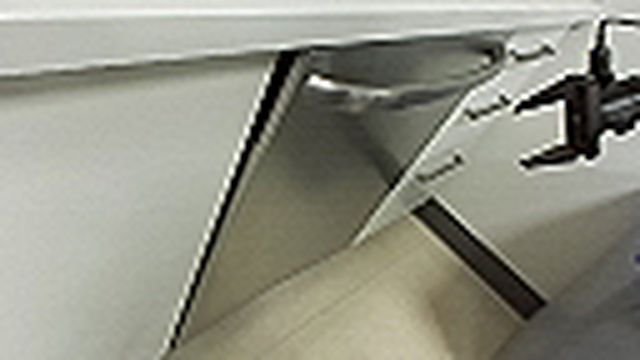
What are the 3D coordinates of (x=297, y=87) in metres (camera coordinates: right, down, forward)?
(-0.025, -0.101, 0.497)

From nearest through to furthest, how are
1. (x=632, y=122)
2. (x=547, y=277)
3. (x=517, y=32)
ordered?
1. (x=632, y=122)
2. (x=517, y=32)
3. (x=547, y=277)

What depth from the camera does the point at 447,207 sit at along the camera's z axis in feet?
5.494

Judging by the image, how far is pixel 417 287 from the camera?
1.498 m

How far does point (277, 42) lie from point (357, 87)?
144 millimetres

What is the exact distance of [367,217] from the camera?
1263mm

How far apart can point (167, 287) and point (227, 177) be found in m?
0.268

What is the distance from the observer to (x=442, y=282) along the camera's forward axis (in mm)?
1563

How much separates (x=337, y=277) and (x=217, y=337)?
431mm

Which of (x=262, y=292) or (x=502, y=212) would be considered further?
(x=502, y=212)

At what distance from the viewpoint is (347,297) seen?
134.7cm

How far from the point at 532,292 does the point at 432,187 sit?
0.487m

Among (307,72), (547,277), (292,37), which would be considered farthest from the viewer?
(547,277)

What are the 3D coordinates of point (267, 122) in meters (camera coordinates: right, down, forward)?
(-0.062, -0.067, 0.531)

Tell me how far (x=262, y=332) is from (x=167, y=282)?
1.637 feet

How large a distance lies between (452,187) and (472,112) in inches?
19.75

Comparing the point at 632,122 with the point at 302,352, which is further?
the point at 302,352

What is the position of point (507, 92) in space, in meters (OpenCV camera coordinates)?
(0.533, -0.249, 1.316)

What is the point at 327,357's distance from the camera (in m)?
1.179

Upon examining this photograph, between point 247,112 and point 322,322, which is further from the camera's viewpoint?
point 322,322

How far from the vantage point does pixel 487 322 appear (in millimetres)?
1518

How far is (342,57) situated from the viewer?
501 millimetres

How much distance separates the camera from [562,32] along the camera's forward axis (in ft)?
4.135
